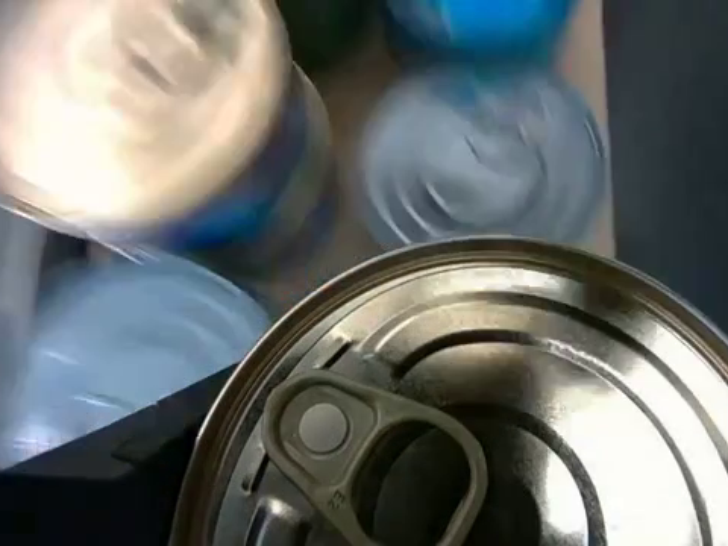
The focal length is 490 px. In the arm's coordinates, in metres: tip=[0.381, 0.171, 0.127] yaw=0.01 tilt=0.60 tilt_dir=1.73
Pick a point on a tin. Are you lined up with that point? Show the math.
Tin: at (502, 410)
Where the gripper would land if lowered straight down: (475, 363)
Gap right in the image ≈ 0.005 m
Gap up in the image ≈ -0.010 m
Image right, in the arm's axes = (cos(yaw), sin(yaw)) = (cos(0.01), sin(0.01)) = (1.000, 0.010)
Image up, in the arm's axes = (-sin(yaw), cos(yaw)) = (-0.010, 1.000)
Move = gap right × image right + gap up × image up = 0.005 × (1.000, 0.010) + (-0.010) × (-0.010, 1.000) = (0.005, -0.010) m
New position = tip + move = (0.381, 0.171) + (0.005, -0.010) = (0.386, 0.161) m
Distance to move = √(0.005² + (-0.010)²) = 0.011 m
Lined up (within 0.02 m)? 0.011 < 0.02, so yes
